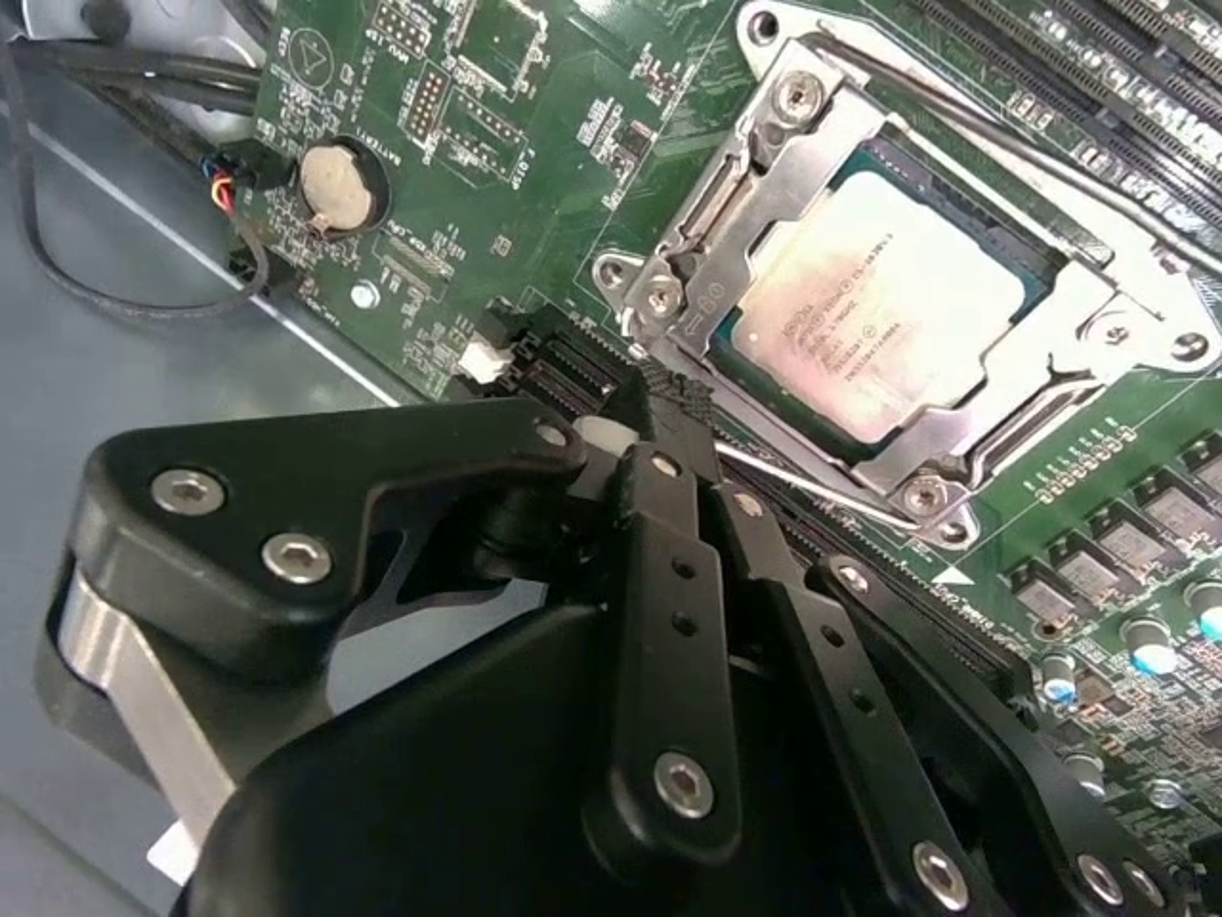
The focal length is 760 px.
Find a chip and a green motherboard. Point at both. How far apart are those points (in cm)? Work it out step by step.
Chip: pixel (871, 335), depth ≈ 14.4 cm
Green motherboard: pixel (541, 132), depth ≈ 15.8 cm
Offset in the image plane ≈ 7.8 cm
Depth offset = 15.8 − 14.4 = 1.4 cm
Total distance = √(offset in the image plane² + depth offset²) = √(7.8² + 1.4²) = 7.9 cm
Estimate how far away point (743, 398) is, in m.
0.164
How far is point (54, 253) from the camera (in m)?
0.178
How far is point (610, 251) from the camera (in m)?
0.165
